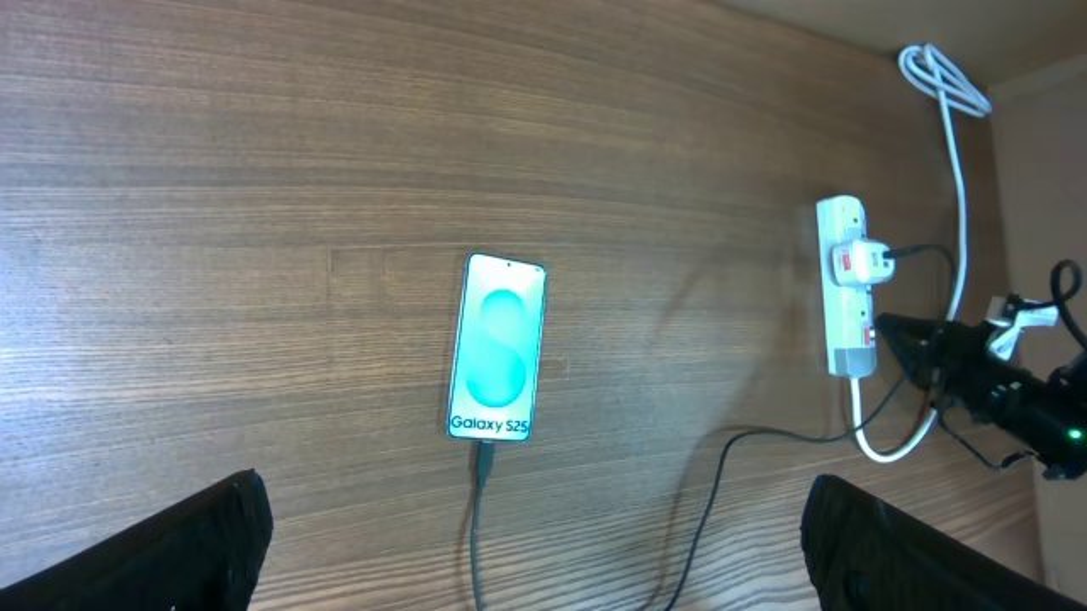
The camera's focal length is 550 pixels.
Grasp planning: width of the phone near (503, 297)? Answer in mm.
Roughly 69 mm.
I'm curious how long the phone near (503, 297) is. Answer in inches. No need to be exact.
Roughly 6 in.
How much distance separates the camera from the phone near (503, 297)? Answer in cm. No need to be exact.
Roughly 45 cm.
